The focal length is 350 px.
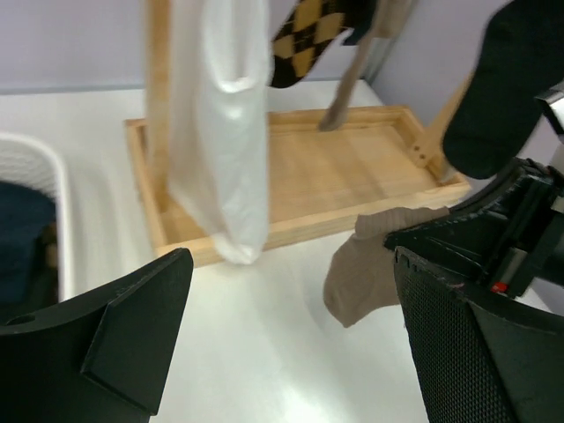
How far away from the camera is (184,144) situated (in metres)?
0.38

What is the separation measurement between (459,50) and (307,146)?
37.1 cm

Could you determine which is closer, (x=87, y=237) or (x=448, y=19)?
(x=87, y=237)

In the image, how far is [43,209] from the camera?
0.39 metres

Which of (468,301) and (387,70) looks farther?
(387,70)

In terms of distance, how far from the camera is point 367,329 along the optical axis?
1.556 feet

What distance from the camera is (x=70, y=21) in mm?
521

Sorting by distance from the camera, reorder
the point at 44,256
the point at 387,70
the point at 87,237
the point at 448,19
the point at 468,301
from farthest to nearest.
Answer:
the point at 387,70
the point at 448,19
the point at 87,237
the point at 44,256
the point at 468,301

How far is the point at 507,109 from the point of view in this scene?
367 mm

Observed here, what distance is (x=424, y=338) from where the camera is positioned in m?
0.11

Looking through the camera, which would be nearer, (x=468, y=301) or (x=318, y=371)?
(x=468, y=301)

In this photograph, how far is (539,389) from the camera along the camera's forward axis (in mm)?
61

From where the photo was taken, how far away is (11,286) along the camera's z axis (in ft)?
1.10

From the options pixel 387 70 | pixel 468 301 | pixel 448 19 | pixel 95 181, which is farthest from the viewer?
pixel 387 70

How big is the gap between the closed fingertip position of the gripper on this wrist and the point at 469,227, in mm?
181

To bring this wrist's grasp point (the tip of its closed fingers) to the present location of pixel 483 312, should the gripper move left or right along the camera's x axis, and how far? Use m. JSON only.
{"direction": "right", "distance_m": 0.045}

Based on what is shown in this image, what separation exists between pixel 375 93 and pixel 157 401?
3.015ft

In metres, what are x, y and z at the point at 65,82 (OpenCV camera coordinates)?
(-0.379, -0.222, 0.584)

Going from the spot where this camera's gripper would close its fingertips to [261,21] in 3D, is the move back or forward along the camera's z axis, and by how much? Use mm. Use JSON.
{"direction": "forward", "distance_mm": 74}

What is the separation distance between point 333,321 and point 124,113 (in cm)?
47.8

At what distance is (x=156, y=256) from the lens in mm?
408

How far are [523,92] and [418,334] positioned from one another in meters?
0.35

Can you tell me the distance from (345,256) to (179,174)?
0.768 feet

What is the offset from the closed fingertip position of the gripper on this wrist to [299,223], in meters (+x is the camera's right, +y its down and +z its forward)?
(0.017, -0.003, 0.337)

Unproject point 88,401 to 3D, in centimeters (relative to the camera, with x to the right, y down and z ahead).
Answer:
(-4.5, 4.3, 7.7)

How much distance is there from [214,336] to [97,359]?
1.168ft

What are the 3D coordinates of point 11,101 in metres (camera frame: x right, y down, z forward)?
(-0.428, -0.172, 0.530)
